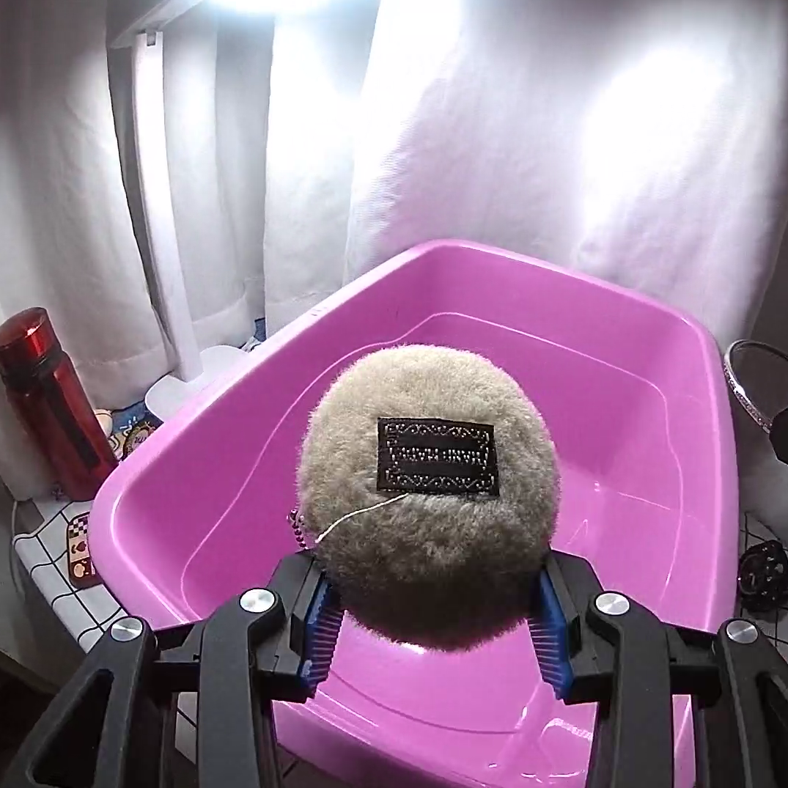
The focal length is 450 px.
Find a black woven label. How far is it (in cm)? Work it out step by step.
Position in the image: (437, 457)
Edges: (377, 453), (496, 459)
Apparent size = sqrt((496 - 377)**2 + (459 - 453)**2) = 119 px
Physical size ~ 2.4 cm
Distance = focal length * physical size / apparent size = 450 * 2.4 / 119 = 9.1 cm
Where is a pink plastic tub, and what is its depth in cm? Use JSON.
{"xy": [465, 742], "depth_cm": 23.8}
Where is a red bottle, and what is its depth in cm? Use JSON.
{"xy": [54, 378], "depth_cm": 28.2}
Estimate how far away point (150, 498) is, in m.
0.17
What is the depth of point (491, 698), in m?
0.26
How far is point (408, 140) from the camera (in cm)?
28.0
